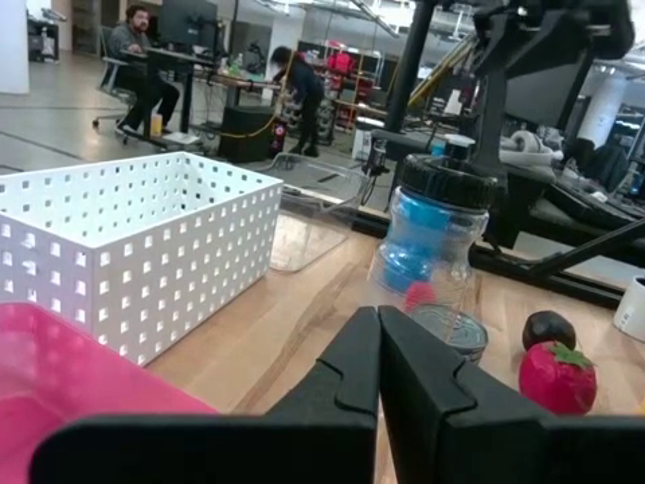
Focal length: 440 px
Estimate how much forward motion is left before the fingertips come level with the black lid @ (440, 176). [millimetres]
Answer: 179 mm forward.
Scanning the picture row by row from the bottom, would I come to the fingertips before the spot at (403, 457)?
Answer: No.
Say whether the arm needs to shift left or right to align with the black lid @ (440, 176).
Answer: Going by the photo, right.
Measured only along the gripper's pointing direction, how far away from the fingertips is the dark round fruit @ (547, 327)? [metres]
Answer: 0.323 m or so.
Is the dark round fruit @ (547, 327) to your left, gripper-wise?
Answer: No
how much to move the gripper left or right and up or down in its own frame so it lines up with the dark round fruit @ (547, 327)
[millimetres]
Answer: Shift 220 mm right and 192 mm down.
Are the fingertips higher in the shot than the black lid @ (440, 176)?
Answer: No.
